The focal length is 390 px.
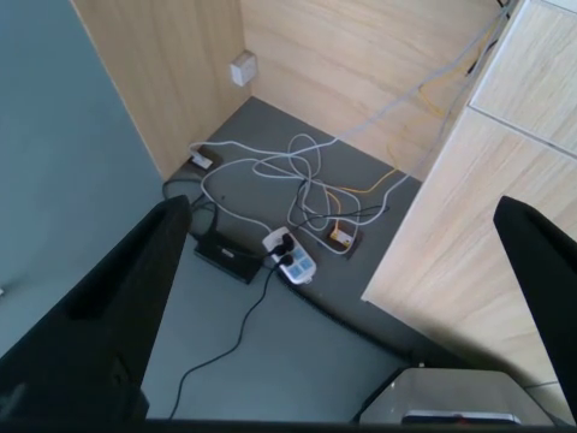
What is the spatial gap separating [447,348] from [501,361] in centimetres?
13.2

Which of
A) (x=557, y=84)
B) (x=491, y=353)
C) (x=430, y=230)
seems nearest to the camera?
(x=557, y=84)

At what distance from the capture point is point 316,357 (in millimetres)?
991

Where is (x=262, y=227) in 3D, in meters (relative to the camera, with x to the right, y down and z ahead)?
(-0.071, 0.034, 1.144)

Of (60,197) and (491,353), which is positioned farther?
(60,197)

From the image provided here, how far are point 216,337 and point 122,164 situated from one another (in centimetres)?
62.0

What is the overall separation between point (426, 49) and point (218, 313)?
813 mm

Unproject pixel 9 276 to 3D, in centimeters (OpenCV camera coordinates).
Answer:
(-72.9, 15.7, 109.9)

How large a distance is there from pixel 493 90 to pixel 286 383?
805 mm

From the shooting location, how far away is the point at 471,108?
1.398 feet

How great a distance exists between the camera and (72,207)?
47.00 inches

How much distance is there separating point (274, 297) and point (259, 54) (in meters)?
0.72

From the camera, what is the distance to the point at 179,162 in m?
1.23

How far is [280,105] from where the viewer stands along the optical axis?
52.30 inches

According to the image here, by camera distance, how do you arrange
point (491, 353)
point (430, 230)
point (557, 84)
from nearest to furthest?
point (557, 84)
point (430, 230)
point (491, 353)

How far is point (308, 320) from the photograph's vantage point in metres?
1.03

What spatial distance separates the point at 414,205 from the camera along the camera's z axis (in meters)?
0.61

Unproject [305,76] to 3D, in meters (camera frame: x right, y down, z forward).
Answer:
(0.052, -0.404, 1.166)

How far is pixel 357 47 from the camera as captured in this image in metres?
0.99

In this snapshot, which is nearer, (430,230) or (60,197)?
(430,230)

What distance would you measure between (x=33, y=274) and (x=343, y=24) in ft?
3.35

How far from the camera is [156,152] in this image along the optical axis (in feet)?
3.71

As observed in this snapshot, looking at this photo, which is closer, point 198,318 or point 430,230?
point 430,230
